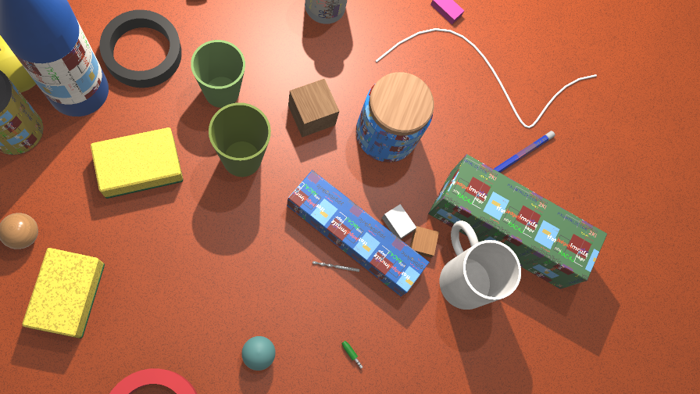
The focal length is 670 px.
Measure how far the block at (313, 107) and the plug at (351, 352) are from each other. A rough figure will do. Use a full sentence. Between the block at (313, 107) and the plug at (351, 352), the distance is 310 millimeters.
Give the depth of the plug at (351, 352) relative to the camera. A rough figure will do. Use a full sentence. The estimated depth of the plug at (351, 352) from the camera is 823 millimeters.
The sponge at (136, 162) to the spot at pixel (570, 229), how far? A rough figure will do. Use a full sentence. The spot at pixel (570, 229) lies at a distance from the sponge at (136, 162) of about 539 millimeters.
